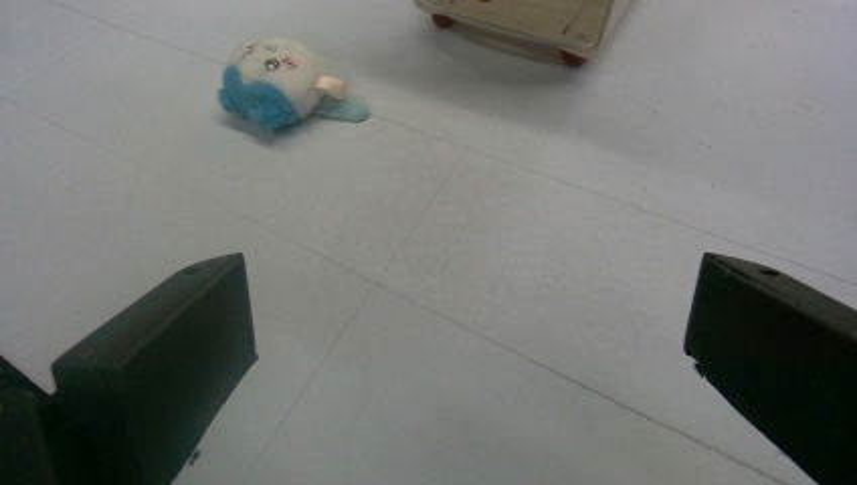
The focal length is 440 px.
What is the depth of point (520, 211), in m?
0.22
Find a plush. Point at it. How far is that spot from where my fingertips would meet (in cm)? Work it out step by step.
Where the fingertips would meet: pixel (462, 267), depth: about 11.2 cm
Plush: pixel (277, 89), depth: about 23.8 cm
Ahead = object depth - fingertip depth = 23.8 - 11.2 = 12.6 cm
Right of the fingertips: about -9.0 cm
Down from the fingertips: about -8.9 cm
Straight-line distance = sqrt(ahead^2 + right^2 + down^2) = sqrt(12.6^2 + (-9.0)^2 + (-8.9)^2) = 17.9 cm
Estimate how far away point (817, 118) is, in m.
0.23
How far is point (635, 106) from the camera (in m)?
0.25
